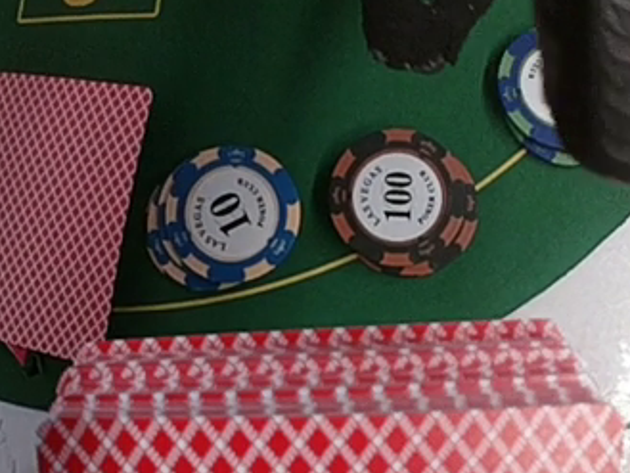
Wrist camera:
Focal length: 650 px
**depth of the spot at (447,113)
Answer in m. Answer in a sentence.**
In camera coordinates, the spot at (447,113) has a depth of 0.194 m.

**What depth would a depth sensor at the camera report for the spot at (544,217), in m? Answer in a sentence.**
Seen from the camera, the spot at (544,217) lies at a depth of 0.190 m.

**Depth-wise, which is further back, the spot at (4,318) or the spot at (479,0)? Answer in a sentence.**
Between the spot at (4,318) and the spot at (479,0), the object deeper in the scene is the spot at (4,318).

**Which is the closer of the two, the spot at (41,140) or the spot at (217,454)? Answer in a sentence.**
Comparing the spot at (41,140) and the spot at (217,454), the smaller distance from the camera belongs to the spot at (217,454).

**Between the spot at (274,146) and the spot at (217,454), how far is it, in m? Answer in a sentence.**
A string stretched from the spot at (217,454) to the spot at (274,146) would measure 0.147 m.

